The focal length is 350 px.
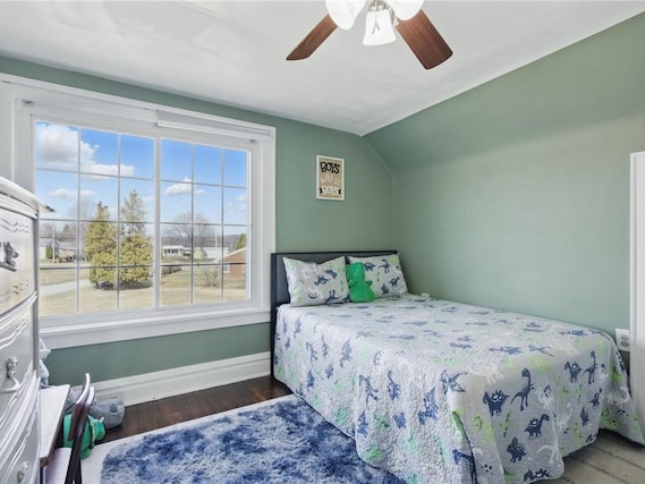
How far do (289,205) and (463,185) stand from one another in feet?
5.44

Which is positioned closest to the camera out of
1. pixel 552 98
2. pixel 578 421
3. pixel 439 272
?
pixel 578 421

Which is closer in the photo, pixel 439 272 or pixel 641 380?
pixel 641 380

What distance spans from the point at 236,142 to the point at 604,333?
3.14 meters

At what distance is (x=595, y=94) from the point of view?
213cm

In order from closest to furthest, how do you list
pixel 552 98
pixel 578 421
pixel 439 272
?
pixel 578 421 < pixel 552 98 < pixel 439 272

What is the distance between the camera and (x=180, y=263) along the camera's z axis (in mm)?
3019

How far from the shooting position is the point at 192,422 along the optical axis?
7.96 feet

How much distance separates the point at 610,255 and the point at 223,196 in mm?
2980

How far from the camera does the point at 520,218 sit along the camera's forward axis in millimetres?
2763

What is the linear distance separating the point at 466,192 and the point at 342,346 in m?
1.93

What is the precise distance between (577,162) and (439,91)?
1143mm

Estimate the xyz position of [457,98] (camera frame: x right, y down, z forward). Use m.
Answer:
(1.10, -1.17, 2.81)

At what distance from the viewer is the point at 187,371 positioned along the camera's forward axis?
2941 mm

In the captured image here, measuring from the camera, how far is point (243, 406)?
2660 mm

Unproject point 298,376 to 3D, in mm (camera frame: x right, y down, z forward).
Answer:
(-181, 1051, 2751)

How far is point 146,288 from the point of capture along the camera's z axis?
288 cm

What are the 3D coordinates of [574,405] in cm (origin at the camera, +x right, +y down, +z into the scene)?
(134, 87, 182)

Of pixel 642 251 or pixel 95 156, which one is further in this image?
pixel 95 156

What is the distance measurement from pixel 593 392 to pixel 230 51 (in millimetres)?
2957

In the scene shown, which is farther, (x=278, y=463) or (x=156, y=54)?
(x=156, y=54)

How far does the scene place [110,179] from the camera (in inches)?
108

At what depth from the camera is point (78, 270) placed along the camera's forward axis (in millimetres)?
2653
